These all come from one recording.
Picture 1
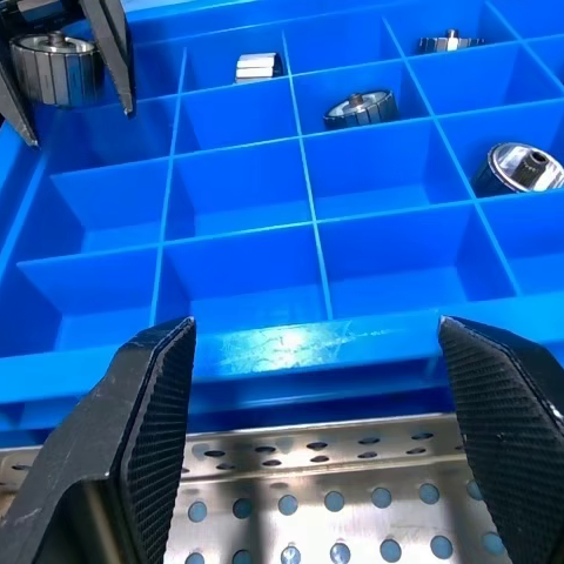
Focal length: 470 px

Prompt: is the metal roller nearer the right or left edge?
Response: left

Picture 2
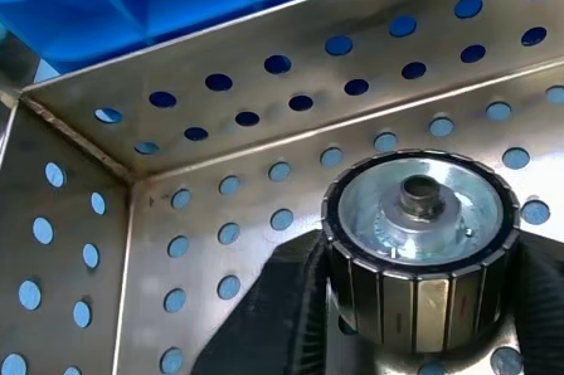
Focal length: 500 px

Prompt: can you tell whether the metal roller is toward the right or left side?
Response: right

